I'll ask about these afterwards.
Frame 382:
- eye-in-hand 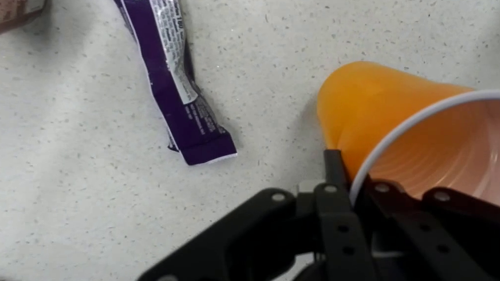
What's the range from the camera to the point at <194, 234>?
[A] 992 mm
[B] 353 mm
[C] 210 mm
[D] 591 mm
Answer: [B] 353 mm
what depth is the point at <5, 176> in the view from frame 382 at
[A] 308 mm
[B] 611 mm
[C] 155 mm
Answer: [A] 308 mm
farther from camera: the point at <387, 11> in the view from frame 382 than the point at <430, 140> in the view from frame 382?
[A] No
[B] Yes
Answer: [B] Yes
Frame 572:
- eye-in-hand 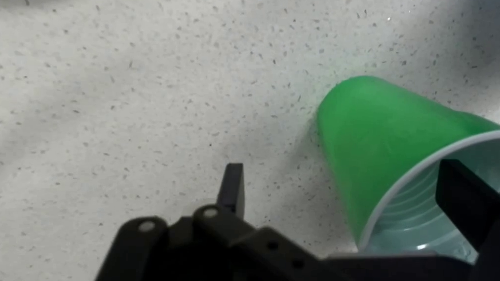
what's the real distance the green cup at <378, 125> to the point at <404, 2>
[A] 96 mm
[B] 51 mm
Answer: [A] 96 mm
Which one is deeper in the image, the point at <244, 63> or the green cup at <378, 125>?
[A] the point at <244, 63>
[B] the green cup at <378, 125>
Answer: [A] the point at <244, 63>
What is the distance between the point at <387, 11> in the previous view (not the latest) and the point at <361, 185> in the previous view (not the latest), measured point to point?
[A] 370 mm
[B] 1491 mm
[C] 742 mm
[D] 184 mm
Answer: [D] 184 mm
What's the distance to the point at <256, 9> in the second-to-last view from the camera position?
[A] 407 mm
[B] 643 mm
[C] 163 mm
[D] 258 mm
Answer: [D] 258 mm
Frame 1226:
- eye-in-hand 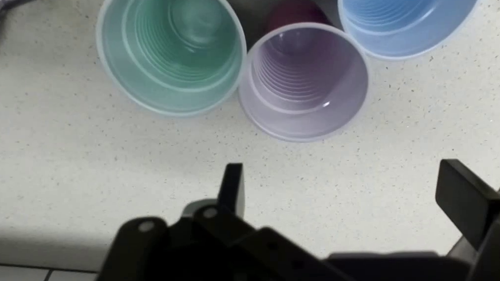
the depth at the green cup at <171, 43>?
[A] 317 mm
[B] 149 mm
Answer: [A] 317 mm
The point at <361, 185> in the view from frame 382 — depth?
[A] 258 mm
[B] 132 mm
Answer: [B] 132 mm
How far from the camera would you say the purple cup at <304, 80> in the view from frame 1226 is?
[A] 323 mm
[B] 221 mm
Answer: [A] 323 mm
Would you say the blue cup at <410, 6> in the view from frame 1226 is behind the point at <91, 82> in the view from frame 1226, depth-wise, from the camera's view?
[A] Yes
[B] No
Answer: [B] No
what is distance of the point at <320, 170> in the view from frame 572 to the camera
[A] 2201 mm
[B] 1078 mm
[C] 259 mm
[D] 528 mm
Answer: [C] 259 mm
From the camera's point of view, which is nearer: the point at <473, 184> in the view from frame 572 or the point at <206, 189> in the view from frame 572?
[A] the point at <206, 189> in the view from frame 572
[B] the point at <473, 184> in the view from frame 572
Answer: [B] the point at <473, 184> in the view from frame 572
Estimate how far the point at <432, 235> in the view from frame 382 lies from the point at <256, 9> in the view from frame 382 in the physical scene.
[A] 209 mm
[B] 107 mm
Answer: [A] 209 mm
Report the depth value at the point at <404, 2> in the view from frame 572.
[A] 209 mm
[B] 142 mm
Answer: [A] 209 mm
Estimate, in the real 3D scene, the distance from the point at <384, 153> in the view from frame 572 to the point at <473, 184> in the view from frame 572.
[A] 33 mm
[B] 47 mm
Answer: [A] 33 mm
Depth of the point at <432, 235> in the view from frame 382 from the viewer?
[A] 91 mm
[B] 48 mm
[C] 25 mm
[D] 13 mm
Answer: [A] 91 mm
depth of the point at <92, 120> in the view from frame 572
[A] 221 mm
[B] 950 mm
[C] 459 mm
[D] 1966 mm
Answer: [A] 221 mm
